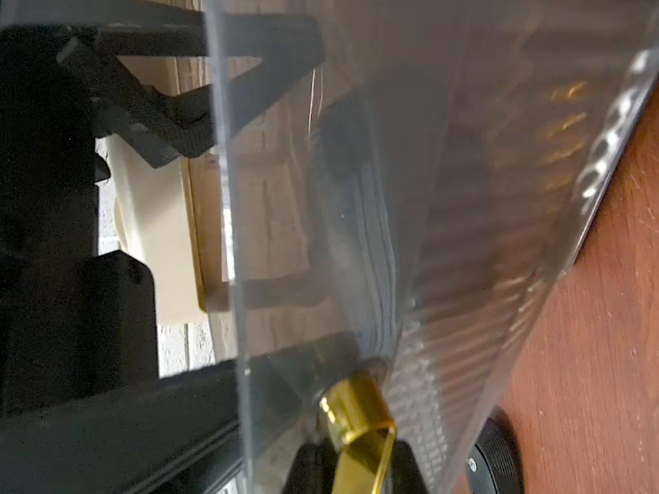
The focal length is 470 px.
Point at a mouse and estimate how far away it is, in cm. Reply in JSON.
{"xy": [494, 471], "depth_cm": 36.0}
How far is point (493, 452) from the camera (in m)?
0.364
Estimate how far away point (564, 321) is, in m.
0.303
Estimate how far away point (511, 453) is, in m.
0.367
